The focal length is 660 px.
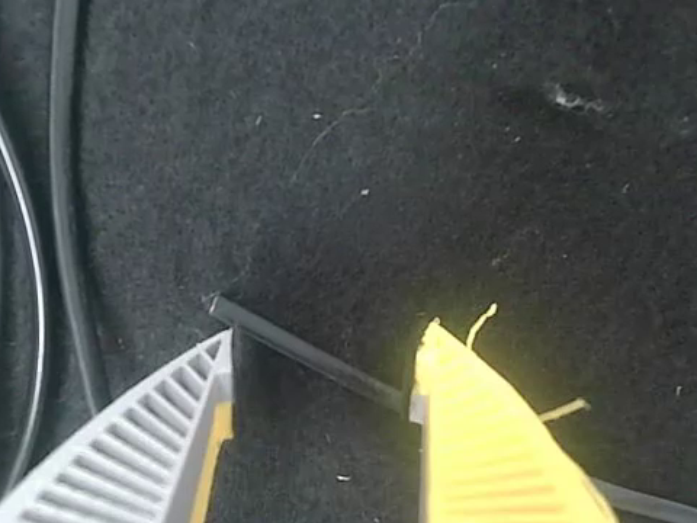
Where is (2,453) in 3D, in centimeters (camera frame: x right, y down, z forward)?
(-7.0, 3.9, 13.0)

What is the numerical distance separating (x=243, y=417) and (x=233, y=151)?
2.15 inches

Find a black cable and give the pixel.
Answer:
(308, 355)

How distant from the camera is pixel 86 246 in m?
0.13

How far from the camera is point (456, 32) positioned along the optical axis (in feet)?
0.44

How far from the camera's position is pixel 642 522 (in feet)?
0.51

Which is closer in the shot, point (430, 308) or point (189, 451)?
point (189, 451)

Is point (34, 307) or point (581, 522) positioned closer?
point (581, 522)

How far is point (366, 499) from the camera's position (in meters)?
0.14

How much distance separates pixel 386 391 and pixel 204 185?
0.06 meters

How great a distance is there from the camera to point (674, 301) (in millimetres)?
148

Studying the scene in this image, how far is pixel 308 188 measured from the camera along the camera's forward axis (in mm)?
133

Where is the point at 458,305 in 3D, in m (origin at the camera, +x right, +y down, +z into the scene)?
(0.023, 0.009, 0.141)

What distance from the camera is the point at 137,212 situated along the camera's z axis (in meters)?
0.13

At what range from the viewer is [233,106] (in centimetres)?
12.9

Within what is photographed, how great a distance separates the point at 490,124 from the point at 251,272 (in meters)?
0.06
